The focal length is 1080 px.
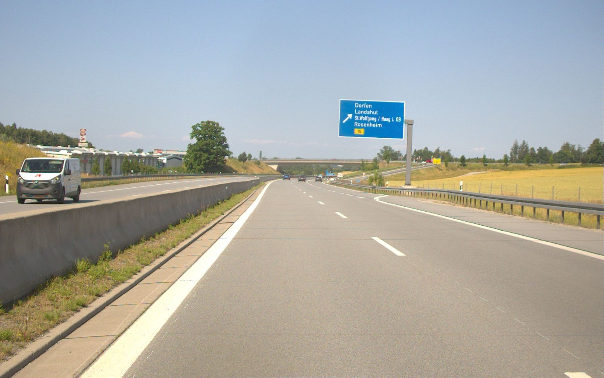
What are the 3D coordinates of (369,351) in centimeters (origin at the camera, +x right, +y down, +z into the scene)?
(61, 144, 942)

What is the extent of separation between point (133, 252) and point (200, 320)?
8.03 metres

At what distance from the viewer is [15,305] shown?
37.3ft

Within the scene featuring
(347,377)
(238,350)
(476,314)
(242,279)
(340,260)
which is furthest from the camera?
(340,260)

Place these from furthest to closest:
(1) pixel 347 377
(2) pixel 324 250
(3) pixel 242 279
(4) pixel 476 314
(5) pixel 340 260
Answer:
(2) pixel 324 250, (5) pixel 340 260, (3) pixel 242 279, (4) pixel 476 314, (1) pixel 347 377

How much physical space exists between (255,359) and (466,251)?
1310 centimetres

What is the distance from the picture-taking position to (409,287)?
14.6m

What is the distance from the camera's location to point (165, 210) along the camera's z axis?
1031 inches

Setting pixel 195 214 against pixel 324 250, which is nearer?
pixel 324 250

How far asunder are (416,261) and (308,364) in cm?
1052

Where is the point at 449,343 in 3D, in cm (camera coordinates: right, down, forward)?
(135, 142, 975)

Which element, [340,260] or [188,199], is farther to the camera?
[188,199]

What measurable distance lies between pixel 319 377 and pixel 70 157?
134ft

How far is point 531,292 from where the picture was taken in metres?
14.1

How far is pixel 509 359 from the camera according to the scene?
29.4 ft

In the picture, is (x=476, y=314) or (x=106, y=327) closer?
(x=106, y=327)

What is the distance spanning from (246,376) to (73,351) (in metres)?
1.99

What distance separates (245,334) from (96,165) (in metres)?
41.2

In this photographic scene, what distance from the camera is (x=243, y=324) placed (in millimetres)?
10861

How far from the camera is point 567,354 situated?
9259mm

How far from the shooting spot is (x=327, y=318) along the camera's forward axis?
11.4 m

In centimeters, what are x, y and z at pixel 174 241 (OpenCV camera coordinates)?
(-271, 119, 2315)

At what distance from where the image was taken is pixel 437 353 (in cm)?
921
